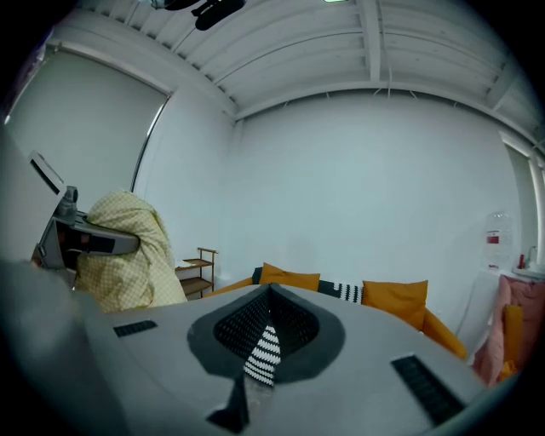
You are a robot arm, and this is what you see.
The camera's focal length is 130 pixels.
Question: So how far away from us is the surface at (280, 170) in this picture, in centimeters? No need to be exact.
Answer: 131 centimeters

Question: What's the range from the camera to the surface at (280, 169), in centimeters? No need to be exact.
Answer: 131 centimeters

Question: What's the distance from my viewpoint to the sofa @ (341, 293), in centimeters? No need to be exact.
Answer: 85 centimeters

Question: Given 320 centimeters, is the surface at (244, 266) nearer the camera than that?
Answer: yep

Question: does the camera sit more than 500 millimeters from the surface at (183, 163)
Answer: yep

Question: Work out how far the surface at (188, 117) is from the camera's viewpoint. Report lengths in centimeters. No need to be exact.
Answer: 105 centimeters

